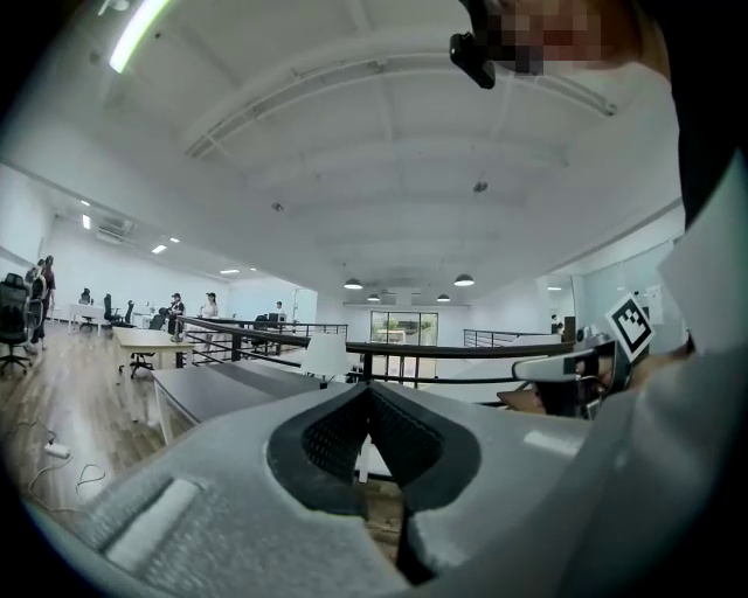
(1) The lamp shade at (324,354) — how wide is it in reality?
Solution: Somewhere near 7.1in.
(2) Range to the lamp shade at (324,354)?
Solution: It's 27.5in away.
